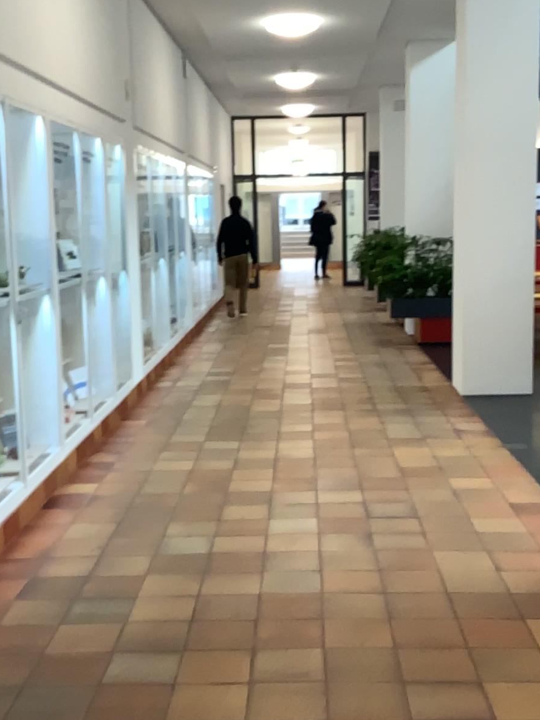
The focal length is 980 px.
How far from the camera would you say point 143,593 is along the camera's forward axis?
3986 millimetres

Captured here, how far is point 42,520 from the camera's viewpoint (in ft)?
16.1

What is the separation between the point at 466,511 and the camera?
16.1ft

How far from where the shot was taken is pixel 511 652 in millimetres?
3390

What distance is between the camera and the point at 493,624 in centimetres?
361

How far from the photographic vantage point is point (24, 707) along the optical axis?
309 cm

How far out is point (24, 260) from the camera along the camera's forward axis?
4.97 metres

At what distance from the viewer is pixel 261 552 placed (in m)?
4.41

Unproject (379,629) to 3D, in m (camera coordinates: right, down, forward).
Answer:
(0.40, 0.99, 3.60)

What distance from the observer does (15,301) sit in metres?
4.89

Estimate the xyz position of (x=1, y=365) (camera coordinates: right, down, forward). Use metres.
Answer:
(-1.31, 0.03, 4.77)
